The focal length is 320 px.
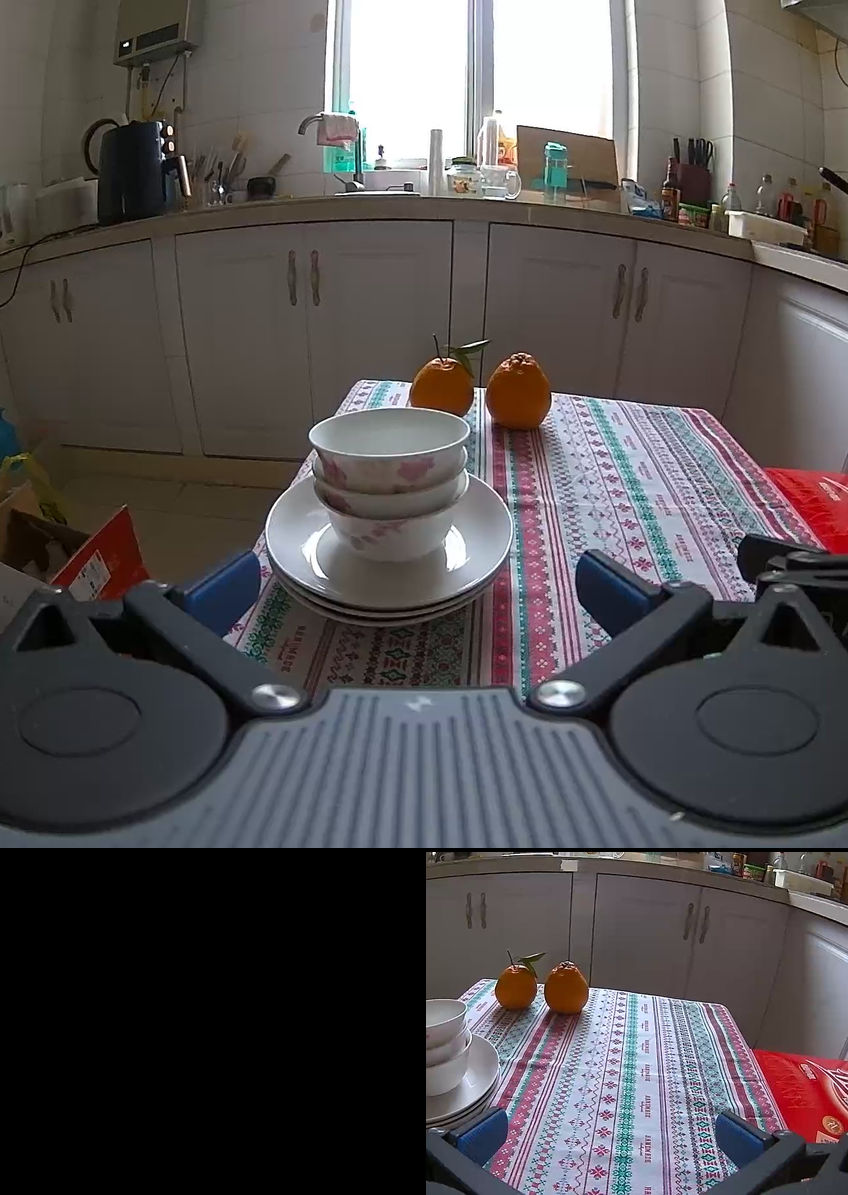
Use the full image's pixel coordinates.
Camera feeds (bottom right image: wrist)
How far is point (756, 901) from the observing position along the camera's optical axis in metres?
1.100

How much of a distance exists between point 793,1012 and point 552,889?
976 mm

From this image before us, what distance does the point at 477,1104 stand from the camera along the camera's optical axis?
0.291 meters

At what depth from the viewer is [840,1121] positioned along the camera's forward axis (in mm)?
407

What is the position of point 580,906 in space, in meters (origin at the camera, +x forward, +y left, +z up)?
(1.092, 0.196, 0.421)

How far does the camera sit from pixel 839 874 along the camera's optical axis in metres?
1.201

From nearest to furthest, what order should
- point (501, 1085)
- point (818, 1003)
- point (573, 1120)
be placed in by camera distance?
point (573, 1120)
point (501, 1085)
point (818, 1003)

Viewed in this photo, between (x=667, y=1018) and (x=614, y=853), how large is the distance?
2.761ft

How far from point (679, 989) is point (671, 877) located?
438mm

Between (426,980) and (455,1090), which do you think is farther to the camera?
(426,980)

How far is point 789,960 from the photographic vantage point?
45.10 inches

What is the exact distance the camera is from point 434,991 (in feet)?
3.916

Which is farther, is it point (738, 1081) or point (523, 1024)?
point (523, 1024)

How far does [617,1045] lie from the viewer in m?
0.501

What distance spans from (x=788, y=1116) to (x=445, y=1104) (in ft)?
1.446

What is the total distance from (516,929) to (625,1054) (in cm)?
86.0

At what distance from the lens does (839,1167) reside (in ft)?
0.208

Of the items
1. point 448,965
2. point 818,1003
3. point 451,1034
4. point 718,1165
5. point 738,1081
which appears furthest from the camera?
point 448,965

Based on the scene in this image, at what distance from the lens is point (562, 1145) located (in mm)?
312

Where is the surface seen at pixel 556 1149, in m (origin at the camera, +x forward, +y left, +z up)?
(0.306, 0.082, -0.129)

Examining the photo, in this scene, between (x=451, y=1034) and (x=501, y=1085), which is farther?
(x=501, y=1085)

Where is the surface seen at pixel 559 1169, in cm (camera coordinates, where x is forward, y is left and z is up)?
(28.3, 7.4, -14.1)

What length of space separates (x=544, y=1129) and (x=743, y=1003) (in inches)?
44.80
